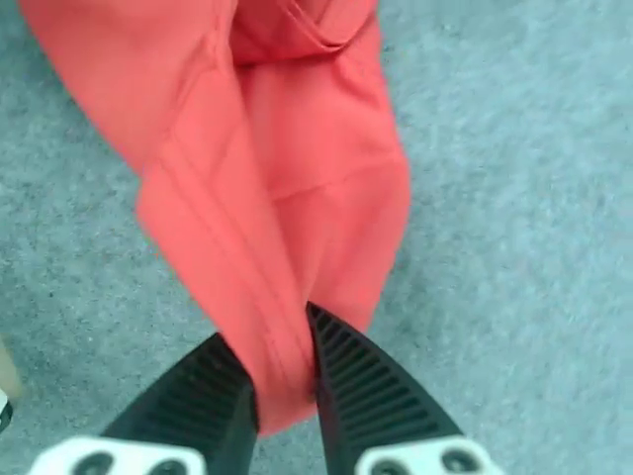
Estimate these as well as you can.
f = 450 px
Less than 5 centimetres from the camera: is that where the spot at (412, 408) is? No.
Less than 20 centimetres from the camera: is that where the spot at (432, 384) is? No.
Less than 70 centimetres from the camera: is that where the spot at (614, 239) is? Yes.
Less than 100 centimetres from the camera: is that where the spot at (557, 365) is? Yes.
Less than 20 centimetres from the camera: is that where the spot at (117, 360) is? No.
